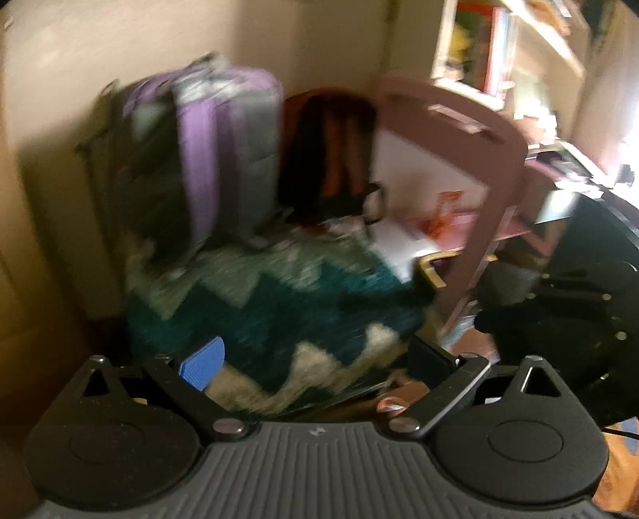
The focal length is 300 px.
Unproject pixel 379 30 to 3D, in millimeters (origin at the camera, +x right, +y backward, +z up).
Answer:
(163, -629, 622)

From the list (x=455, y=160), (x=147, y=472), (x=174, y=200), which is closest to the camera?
(x=147, y=472)

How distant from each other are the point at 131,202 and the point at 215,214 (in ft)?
0.57

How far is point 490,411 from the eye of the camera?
59 millimetres

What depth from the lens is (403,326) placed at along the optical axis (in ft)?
1.85

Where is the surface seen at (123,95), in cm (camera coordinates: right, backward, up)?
(-37.2, -41.8, 31.6)

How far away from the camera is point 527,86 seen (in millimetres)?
790

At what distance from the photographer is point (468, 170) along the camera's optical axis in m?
0.54

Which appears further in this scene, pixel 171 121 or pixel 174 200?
pixel 174 200

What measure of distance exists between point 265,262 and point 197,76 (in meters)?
0.41

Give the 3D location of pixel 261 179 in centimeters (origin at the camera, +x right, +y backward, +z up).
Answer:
(-11.9, -59.9, 16.5)

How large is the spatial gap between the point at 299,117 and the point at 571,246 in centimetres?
62.2

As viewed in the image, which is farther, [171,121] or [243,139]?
[243,139]

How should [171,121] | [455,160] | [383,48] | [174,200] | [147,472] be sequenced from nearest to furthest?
[147,472] < [171,121] < [174,200] < [455,160] < [383,48]

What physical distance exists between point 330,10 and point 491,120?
474mm

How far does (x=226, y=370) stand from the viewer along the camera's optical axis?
436 mm

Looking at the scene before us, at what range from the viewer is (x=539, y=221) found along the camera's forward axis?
0.44 meters

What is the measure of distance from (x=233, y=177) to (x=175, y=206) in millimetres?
121

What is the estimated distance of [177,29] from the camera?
17.71 inches

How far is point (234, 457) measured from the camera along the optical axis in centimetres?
4.8

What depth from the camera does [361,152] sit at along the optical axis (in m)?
0.74

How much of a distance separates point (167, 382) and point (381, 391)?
0.83 meters
